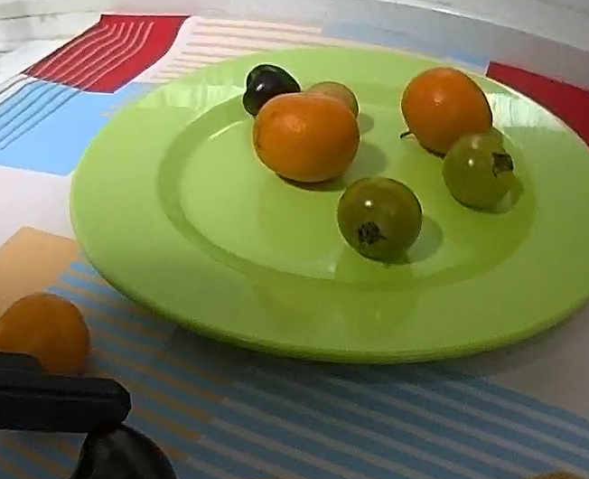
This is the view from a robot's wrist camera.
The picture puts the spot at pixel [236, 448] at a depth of 14.0 centimeters.
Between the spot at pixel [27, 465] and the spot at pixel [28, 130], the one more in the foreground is the spot at pixel [27, 465].
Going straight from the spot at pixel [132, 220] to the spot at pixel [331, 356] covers 9.5 centimeters.
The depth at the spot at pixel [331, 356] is 14.2 centimeters.
